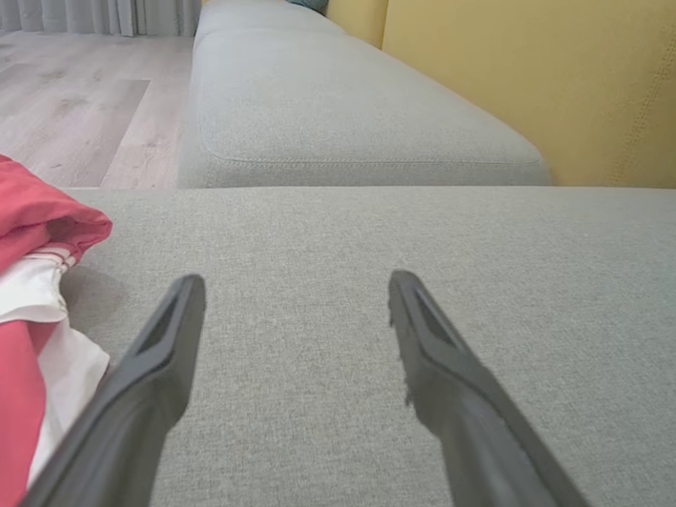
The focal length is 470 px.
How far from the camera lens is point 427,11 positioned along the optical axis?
1.264m

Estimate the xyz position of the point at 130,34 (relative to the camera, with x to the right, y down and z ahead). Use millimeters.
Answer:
(-1496, -1582, 3188)

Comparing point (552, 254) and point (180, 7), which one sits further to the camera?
point (180, 7)

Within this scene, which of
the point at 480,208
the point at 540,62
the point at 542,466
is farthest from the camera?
the point at 540,62

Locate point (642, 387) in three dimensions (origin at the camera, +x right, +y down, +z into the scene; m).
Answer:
(0.166, 0.074, 0.268)

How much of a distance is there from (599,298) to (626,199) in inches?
9.36

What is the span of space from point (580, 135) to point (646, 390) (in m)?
0.584

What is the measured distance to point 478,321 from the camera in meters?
0.298

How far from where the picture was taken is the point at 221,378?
23.8 cm

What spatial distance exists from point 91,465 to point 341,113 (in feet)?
2.312

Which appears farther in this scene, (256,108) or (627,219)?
(256,108)

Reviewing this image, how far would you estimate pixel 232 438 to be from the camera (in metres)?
0.212

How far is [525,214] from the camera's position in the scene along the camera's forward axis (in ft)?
1.452

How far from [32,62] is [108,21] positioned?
43.53 inches

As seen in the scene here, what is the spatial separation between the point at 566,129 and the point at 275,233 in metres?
0.609

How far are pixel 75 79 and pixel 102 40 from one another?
112.6 centimetres

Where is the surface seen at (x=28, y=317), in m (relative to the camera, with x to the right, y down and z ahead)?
(-0.143, 0.030, 0.201)

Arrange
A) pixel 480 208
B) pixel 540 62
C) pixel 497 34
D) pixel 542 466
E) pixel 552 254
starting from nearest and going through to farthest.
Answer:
pixel 542 466
pixel 552 254
pixel 480 208
pixel 540 62
pixel 497 34

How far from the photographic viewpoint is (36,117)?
1609 millimetres

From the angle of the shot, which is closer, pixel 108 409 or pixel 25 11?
pixel 108 409

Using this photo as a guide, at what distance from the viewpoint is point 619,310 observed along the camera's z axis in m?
0.323

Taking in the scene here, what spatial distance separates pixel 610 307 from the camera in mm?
325

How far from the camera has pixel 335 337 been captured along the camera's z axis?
27.2 cm
